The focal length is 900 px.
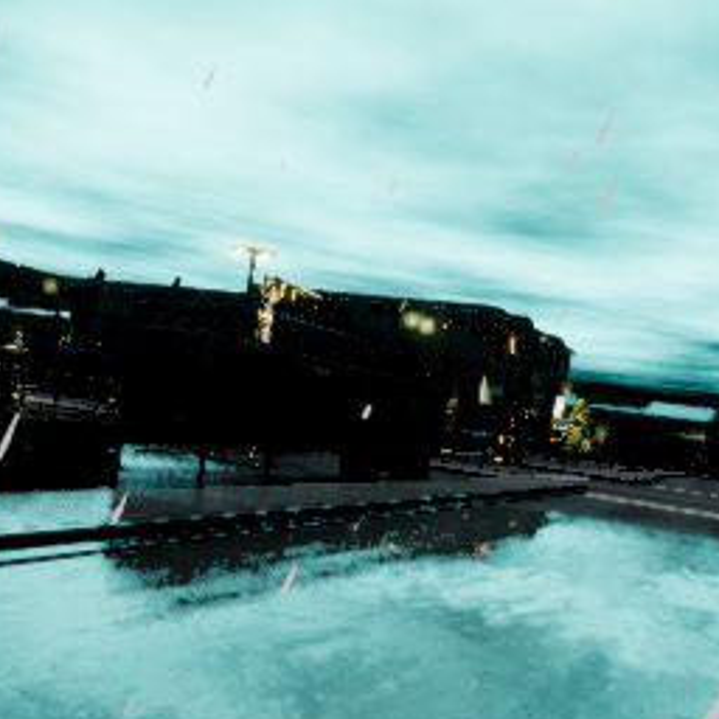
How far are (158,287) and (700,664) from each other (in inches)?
2962

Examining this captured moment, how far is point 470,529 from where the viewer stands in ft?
67.9

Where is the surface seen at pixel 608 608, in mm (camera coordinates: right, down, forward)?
(3738, 3824, 12921)

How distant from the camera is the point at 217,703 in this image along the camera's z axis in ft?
22.5

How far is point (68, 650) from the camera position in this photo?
7.76m

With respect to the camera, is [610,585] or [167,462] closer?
[610,585]

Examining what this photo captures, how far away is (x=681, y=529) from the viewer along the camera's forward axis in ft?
93.7

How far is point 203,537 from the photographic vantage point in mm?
14286

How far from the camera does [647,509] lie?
118 ft

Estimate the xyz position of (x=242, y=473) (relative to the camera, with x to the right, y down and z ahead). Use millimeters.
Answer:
(-3783, 4052, 29783)

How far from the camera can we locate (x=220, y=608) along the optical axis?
996 centimetres

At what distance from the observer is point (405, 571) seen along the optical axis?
13862 mm

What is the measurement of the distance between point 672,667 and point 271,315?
140 ft

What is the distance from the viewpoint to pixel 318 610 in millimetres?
10417

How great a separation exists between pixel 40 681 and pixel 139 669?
833mm

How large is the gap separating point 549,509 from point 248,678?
75.8 ft

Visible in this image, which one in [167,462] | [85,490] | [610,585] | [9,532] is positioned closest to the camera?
[9,532]

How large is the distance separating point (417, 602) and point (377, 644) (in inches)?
98.0

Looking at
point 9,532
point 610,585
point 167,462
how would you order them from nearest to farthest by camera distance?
point 9,532
point 610,585
point 167,462

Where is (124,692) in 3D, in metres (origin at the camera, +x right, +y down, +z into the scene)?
(-1.80, 2.64, 6.86)

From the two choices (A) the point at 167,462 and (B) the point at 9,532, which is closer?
(B) the point at 9,532

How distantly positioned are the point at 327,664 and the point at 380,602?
3.13 meters
